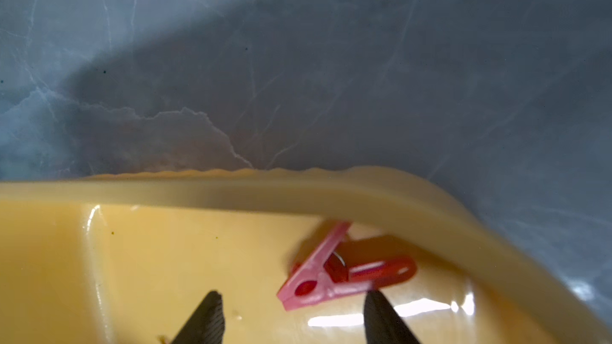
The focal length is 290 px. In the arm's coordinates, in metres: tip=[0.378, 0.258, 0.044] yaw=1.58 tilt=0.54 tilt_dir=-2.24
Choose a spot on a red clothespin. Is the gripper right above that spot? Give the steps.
Red clothespin: at (322, 280)
Spot straight below the gripper: (310, 271)
Error right in the image ≈ 0.005 m
Error up in the image ≈ -0.003 m
Image right, in the arm's axes = (cos(yaw), sin(yaw)) = (cos(1.58), sin(1.58)) = (-0.009, 1.000)
Image up, in the arm's axes = (-sin(yaw), cos(yaw)) = (-1.000, -0.009)
Move = error right · image right + error up · image up = 0.005 · (-0.009, 1.000) + (-0.003) · (-1.000, -0.009) = (0.003, 0.005) m
Target = tip + move = (0.378, 0.258) + (0.003, 0.005) = (0.381, 0.263) m
Distance to move = √(0.003² + 0.005²) = 0.006 m
Lined up (within 0.02 m)? 0.006 < 0.02, so yes
